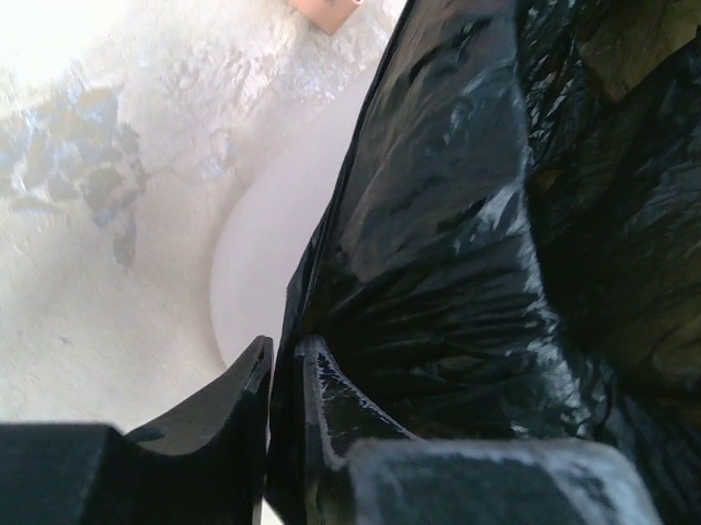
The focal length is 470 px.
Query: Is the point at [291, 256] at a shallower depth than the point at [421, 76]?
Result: No
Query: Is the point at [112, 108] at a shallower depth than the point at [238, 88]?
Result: Yes
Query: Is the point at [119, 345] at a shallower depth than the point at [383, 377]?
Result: No
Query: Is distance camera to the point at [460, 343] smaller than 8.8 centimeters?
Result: No
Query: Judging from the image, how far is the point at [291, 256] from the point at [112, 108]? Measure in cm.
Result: 15.0 centimeters
